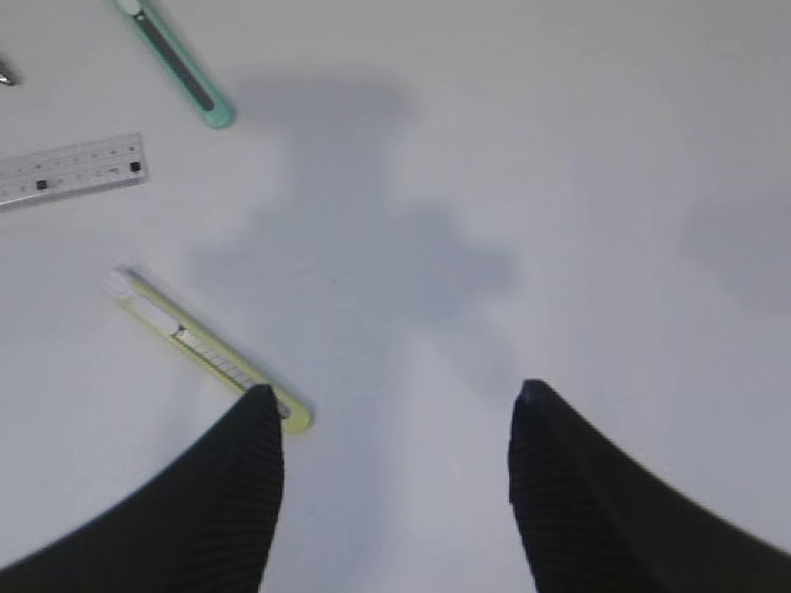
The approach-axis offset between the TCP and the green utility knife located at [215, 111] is 237 mm.
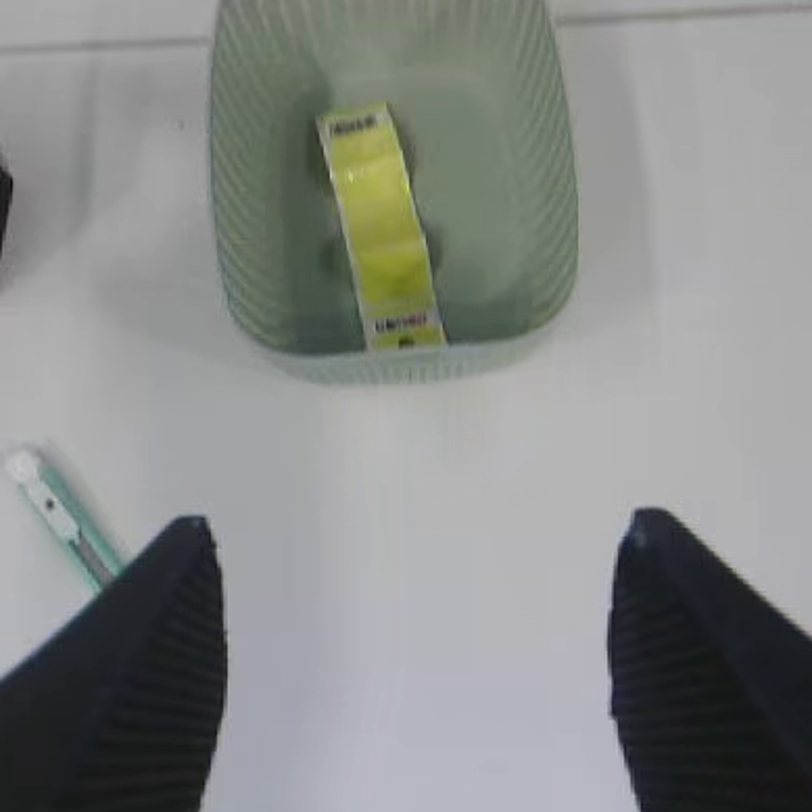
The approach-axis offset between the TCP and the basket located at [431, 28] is 445 mm.
